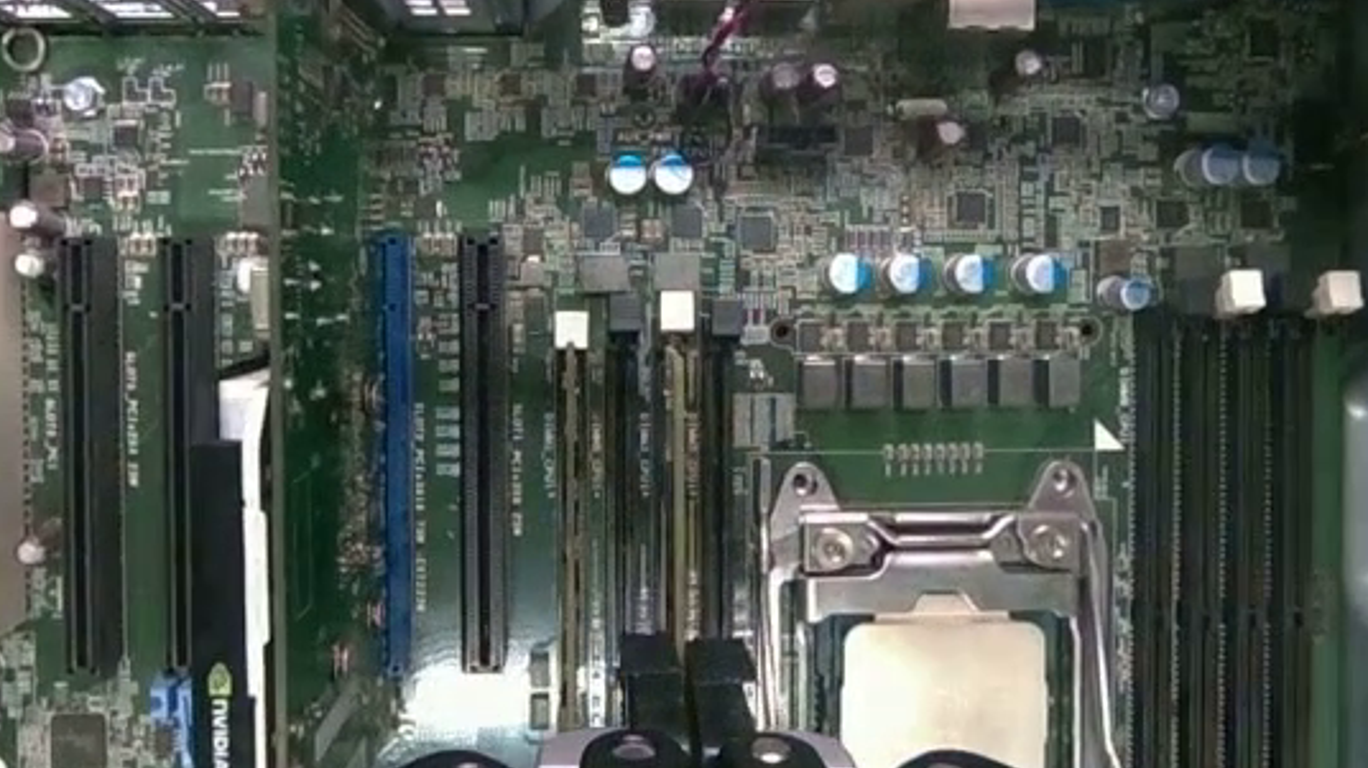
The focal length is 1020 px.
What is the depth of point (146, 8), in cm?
19.7
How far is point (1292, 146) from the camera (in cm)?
21.8
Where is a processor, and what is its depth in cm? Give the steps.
Location: (945, 685)
Opposite edges: (842, 703), (1048, 693)
Apparent size = √((1048 − 842)² + (703 − 693)²) = 206 px
Actual size ≈ 4.3 cm
Depth = focal length × actual size ÷ apparent size = 1020 × 4.3 ÷ 206 = 21.3 cm
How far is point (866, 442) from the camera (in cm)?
21.6
